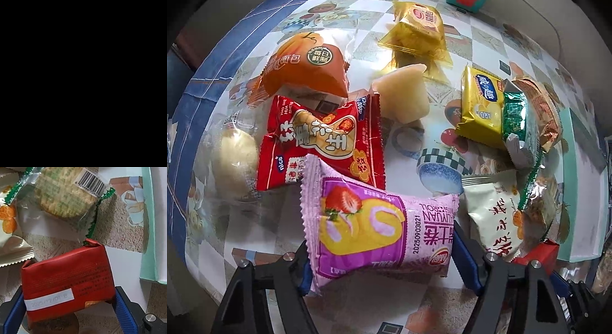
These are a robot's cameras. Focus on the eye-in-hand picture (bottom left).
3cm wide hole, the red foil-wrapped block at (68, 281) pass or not nope
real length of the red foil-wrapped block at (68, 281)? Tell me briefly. I'd guess 6.4cm.
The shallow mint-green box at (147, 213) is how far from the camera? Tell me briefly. Approximately 10.9cm.
